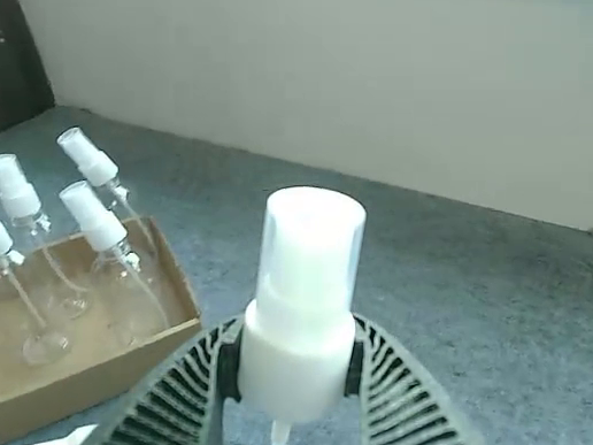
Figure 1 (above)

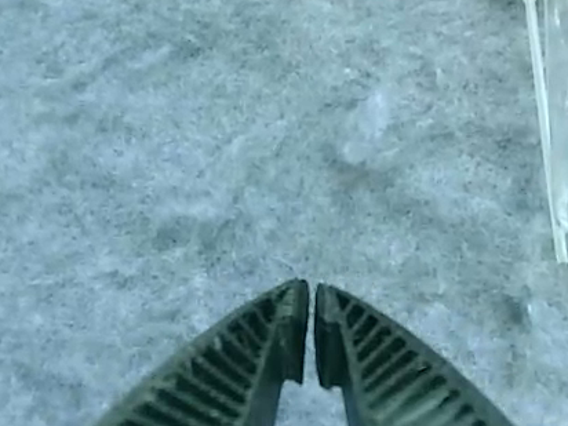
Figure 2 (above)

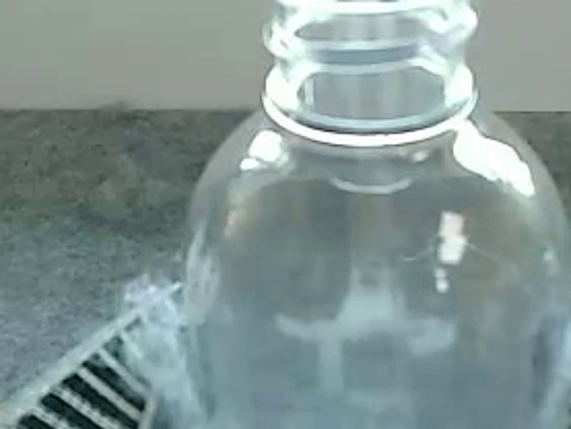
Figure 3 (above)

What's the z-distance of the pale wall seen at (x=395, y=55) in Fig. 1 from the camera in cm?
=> Looks like 47.8 cm.
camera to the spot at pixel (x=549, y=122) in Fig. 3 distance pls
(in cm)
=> Its depth is about 47.6 cm.
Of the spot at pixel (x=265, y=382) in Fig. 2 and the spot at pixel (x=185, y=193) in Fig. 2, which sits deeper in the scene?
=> Farther: the spot at pixel (x=185, y=193) in Fig. 2
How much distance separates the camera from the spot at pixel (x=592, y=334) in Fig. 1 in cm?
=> Somewhere near 38.6 cm.
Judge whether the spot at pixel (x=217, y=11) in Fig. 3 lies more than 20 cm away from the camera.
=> Yep.
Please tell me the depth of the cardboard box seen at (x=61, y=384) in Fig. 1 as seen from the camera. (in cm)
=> Depth: 33.8 cm.
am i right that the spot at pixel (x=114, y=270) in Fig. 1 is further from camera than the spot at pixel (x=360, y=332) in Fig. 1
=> Yep.
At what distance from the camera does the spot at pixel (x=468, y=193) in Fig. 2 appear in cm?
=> Looks like 17.0 cm.
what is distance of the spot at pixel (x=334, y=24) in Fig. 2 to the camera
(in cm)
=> Around 19.6 cm.
